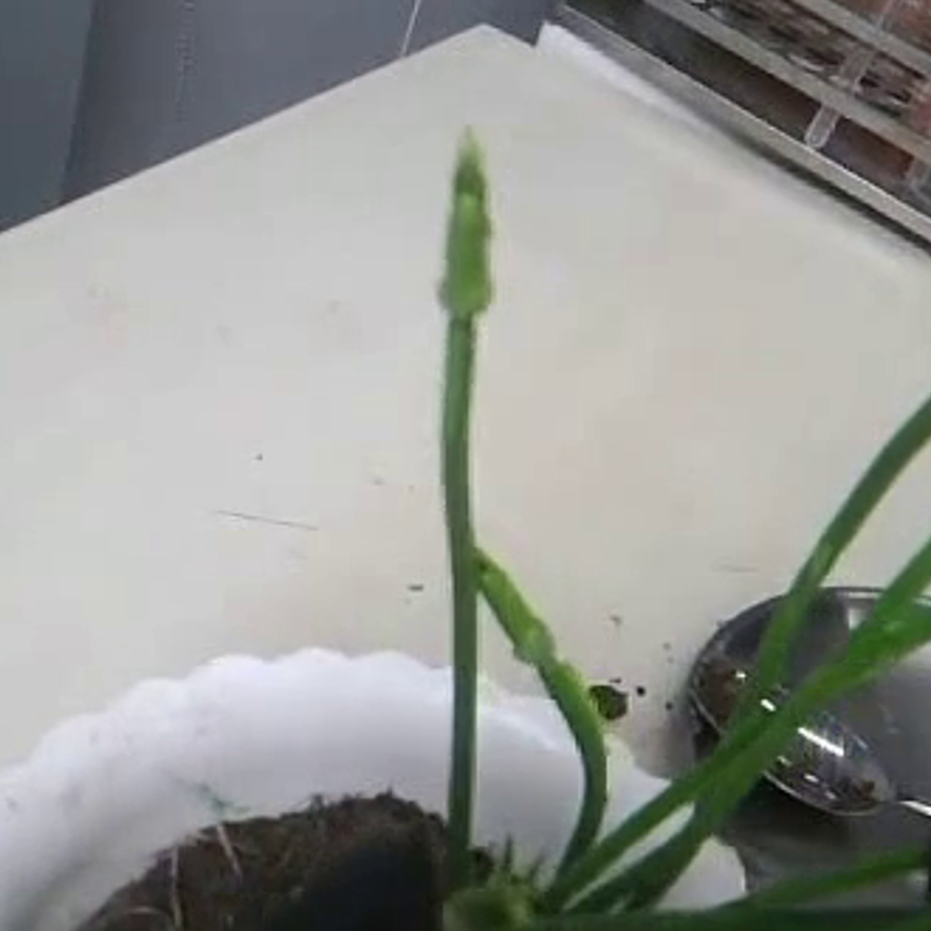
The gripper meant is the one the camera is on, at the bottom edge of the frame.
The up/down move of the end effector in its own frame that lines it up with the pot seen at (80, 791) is 1.3 inches down.
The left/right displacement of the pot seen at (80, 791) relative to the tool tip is 3.4 inches left.
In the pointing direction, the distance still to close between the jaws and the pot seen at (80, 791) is 3.1 inches.
